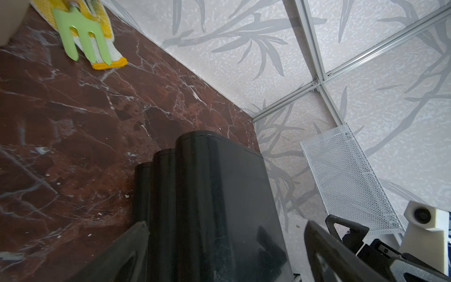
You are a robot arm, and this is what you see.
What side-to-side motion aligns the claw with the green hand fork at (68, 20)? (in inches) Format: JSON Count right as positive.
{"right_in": -11.0}
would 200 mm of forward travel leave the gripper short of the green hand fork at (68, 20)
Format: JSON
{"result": true}
